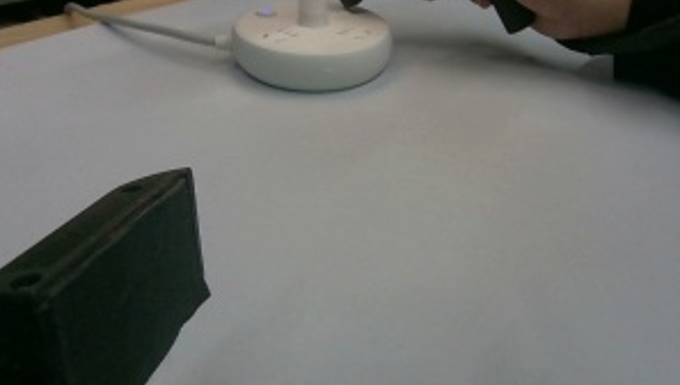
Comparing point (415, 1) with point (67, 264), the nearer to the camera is point (67, 264).
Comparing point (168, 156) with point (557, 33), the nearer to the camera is point (168, 156).
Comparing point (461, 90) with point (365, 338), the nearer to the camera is point (365, 338).
